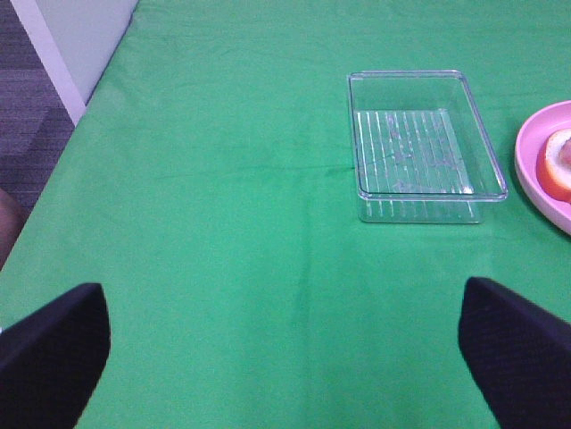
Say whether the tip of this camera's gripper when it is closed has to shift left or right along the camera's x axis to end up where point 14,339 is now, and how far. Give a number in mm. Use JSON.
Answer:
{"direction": "left", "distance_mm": 53}

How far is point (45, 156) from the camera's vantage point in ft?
4.517

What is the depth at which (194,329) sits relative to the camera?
14.76 inches

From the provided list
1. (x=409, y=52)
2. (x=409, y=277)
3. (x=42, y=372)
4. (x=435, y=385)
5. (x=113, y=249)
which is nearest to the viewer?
(x=42, y=372)

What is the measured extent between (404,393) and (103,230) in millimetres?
313

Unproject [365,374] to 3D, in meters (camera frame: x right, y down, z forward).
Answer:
(0.064, 0.141, 0.348)

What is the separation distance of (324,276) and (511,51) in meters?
0.449

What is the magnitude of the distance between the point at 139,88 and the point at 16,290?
0.297 metres

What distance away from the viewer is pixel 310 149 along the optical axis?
50.6 cm

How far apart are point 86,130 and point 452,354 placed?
46.3 cm

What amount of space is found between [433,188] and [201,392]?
299mm

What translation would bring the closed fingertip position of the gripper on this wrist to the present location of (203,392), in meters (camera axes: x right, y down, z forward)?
(-0.062, 0.121, 0.222)

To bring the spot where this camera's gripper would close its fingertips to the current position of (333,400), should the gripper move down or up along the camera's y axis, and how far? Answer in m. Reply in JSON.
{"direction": "down", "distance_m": 0.124}

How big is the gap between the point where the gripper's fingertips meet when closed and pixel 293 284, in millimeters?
282

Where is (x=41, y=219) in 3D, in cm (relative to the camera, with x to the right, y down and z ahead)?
(-24.6, 2.5, 45.1)

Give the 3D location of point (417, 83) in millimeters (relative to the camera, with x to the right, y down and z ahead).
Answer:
(157, -131, 523)

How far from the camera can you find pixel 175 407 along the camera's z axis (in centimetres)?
33.7

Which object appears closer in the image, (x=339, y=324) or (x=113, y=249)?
(x=339, y=324)

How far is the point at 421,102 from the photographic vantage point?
0.540 meters

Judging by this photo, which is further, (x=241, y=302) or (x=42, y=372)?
(x=241, y=302)

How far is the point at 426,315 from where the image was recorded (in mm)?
377

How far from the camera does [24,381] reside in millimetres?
84

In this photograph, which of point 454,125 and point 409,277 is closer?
point 409,277

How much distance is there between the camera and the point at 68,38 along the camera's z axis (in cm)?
53.9

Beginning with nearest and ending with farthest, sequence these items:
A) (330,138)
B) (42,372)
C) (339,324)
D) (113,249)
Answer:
(42,372) < (339,324) < (113,249) < (330,138)

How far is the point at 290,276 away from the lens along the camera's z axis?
403mm

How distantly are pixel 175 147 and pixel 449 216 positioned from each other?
1.012ft
